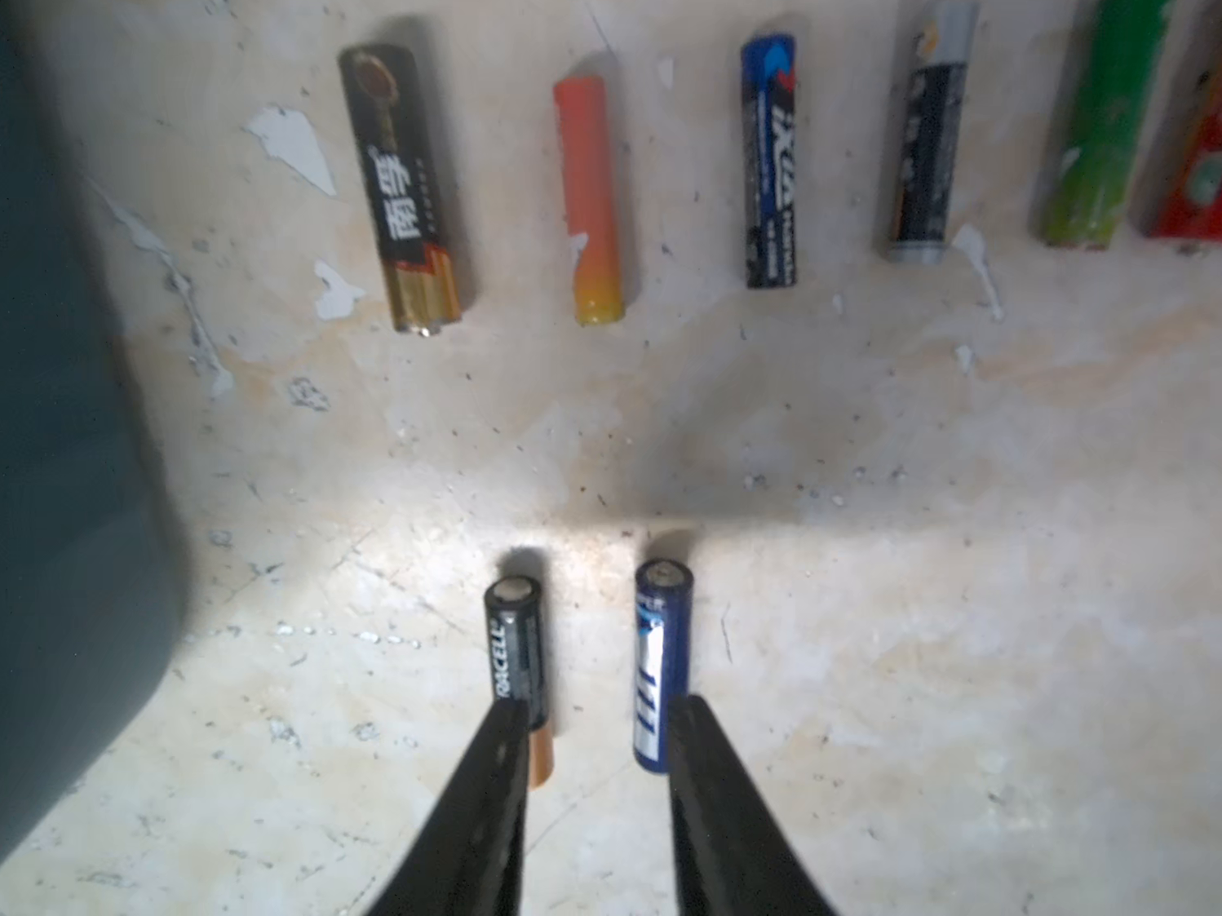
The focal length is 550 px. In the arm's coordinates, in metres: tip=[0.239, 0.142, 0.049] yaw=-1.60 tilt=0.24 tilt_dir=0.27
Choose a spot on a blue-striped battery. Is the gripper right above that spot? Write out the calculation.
Blue-striped battery: at (663, 581)
Going straight down, the gripper lands at: (605, 596)
Offset right in the image ≈ 0.013 m
Offset up in the image ≈ 0.009 m
Image right, in the arm's axes = (cos(yaw), sin(yaw)) = (cos(-1.60), sin(-1.60)) = (-0.029, -1.000)
Image up, in the arm's axes = (-sin(yaw), cos(yaw)) = (1.000, -0.029)
Move = offset right × image right + offset up × image up = 0.013 × (-0.029, -1.000) + 0.009 × (1.000, -0.029) = (0.009, -0.013) m
Target = tip + move = (0.239, 0.142) + (0.009, -0.013) = (0.248, 0.129) m
Length of the move = √(0.009² + (-0.013)²) = 0.016 m
Lined up (within 0.02 m)? 0.016 < 0.02, so yes
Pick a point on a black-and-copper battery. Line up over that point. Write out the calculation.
Black-and-copper battery: at (380, 81)
Going straight down, the gripper lands at: (605, 596)
Offset right in the image ≈ -0.043 m
Offset up in the image ≈ 0.104 m
Image right, in the arm's axes = (cos(yaw), sin(yaw)) = (cos(-1.60), sin(-1.60)) = (-0.029, -1.000)
Image up, in the arm's axes = (-sin(yaw), cos(yaw)) = (1.000, -0.029)
Move = offset right × image right + offset up × image up = -0.043 × (-0.029, -1.000) + 0.104 × (1.000, -0.029) = (0.105, 0.040) m
Target = tip + move = (0.239, 0.142) + (0.105, 0.040) = (0.344, 0.182) m
Length of the move = √(0.105² + 0.040²) = 0.112 m
Lined up already (within 0.02 m)? 0.112 ≥ 0.02, so no
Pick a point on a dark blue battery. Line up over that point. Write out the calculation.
Dark blue battery: at (772, 50)
Going straight down, the gripper lands at: (605, 596)
Offset right in the image ≈ 0.027 m
Offset up in the image ≈ 0.109 m
Image right, in the arm's axes = (cos(yaw), sin(yaw)) = (cos(-1.60), sin(-1.60)) = (-0.029, -1.000)
Image up, in the arm's axes = (-sin(yaw), cos(yaw)) = (1.000, -0.029)
Move = offset right × image right + offset up × image up = 0.027 × (-0.029, -1.000) + 0.109 × (1.000, -0.029) = (0.108, -0.030) m
Target = tip + move = (0.239, 0.142) + (0.108, -0.030) = (0.347, 0.112) m
Length of the move = √(0.108² + (-0.030)²) = 0.112 m
Lined up already (within 0.02 m)? 0.112 ≥ 0.02, so no
